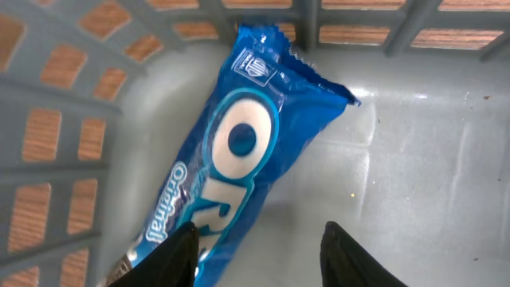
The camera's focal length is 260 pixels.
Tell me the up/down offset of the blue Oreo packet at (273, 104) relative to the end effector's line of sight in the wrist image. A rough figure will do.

Approximately 46 mm up.

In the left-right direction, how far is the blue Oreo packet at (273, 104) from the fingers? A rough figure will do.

7 mm right, approximately.

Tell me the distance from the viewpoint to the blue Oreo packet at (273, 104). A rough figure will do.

Close to 88 mm.

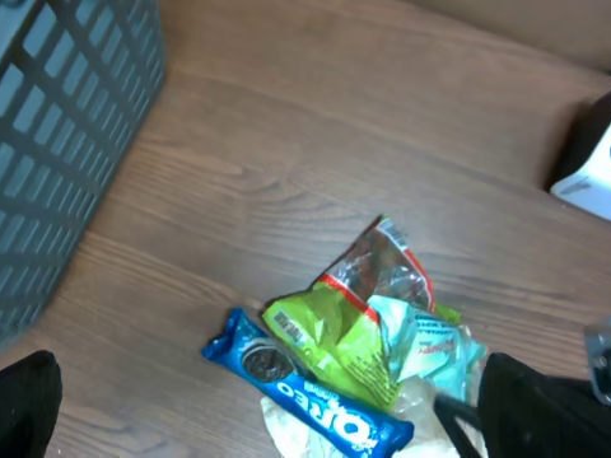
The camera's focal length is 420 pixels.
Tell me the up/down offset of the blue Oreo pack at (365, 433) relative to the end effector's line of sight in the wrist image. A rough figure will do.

Approximately 231 mm down.

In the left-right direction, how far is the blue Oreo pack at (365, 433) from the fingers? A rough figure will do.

86 mm right, approximately.

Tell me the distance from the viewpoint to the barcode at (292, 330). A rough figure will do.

Close to 393 mm.

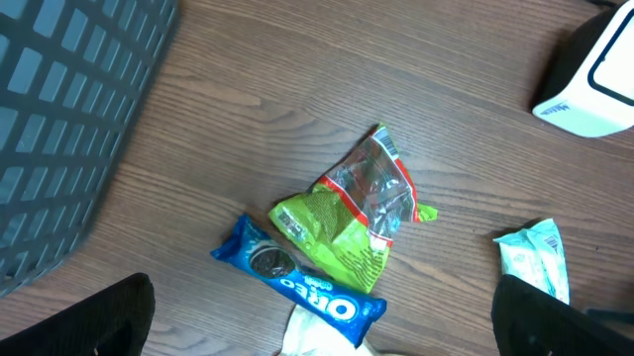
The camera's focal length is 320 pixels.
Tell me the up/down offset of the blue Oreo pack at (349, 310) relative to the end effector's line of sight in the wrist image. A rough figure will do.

Approximately 204 mm down.

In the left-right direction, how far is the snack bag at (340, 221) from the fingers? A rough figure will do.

24 mm right, approximately.

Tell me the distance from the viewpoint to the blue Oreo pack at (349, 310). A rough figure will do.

Close to 342 mm.

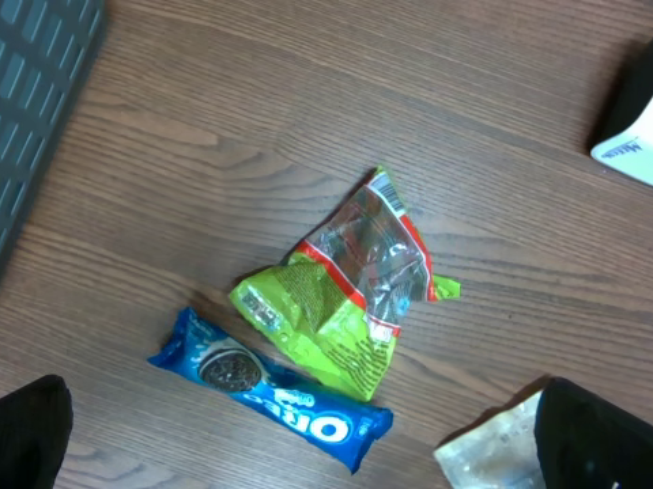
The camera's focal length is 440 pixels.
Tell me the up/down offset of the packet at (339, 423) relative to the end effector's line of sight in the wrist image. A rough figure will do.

Approximately 201 mm down.

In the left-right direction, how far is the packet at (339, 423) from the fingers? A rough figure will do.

33 mm right, approximately.

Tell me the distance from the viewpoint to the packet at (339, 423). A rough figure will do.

Close to 341 mm.

